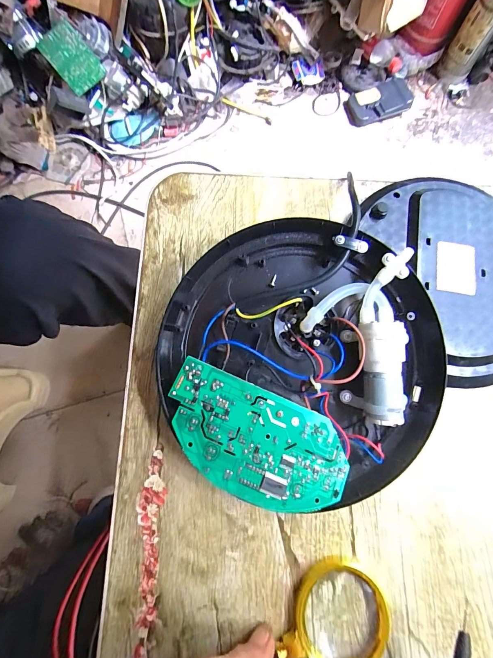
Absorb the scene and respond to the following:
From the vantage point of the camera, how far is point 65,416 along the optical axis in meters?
0.758

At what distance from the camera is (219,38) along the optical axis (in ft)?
2.659

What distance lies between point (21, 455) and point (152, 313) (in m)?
0.651

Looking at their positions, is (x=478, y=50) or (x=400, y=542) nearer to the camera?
(x=400, y=542)

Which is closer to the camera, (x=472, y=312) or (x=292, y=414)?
(x=292, y=414)

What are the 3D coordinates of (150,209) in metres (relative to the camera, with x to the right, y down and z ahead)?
(-0.097, -0.124, 0.326)

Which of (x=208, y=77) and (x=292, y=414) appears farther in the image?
(x=208, y=77)

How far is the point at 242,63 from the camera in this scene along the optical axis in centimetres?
81.0

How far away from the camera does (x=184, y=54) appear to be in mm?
825

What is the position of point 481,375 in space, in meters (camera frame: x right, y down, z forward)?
(0.211, 0.040, 0.279)

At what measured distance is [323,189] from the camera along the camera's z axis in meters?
0.329

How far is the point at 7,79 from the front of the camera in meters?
0.796

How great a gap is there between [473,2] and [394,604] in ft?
4.274

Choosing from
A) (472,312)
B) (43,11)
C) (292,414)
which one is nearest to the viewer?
(292,414)

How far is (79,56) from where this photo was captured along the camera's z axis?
2.394ft

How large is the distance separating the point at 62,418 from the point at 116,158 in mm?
666

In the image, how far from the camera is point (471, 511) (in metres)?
0.274

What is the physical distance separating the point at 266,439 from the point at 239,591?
122mm

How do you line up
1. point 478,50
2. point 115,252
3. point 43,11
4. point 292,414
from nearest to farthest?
point 292,414, point 115,252, point 43,11, point 478,50

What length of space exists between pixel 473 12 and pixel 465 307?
1.002 metres

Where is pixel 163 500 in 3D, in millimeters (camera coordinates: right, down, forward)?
(-65, 136, 276)

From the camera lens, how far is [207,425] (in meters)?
0.244

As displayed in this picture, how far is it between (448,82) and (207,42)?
2.367 ft
